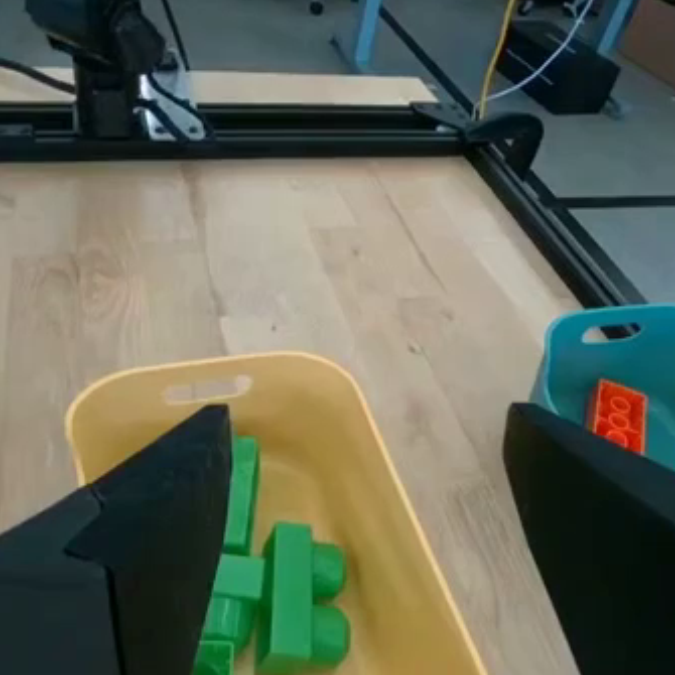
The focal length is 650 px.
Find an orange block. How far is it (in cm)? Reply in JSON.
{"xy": [617, 403], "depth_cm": 41.9}
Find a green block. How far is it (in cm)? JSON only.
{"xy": [305, 635], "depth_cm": 28.6}
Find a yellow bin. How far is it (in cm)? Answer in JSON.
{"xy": [331, 488], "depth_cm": 35.7}
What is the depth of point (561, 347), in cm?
40.5
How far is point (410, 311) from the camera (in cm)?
49.7
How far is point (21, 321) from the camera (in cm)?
43.2
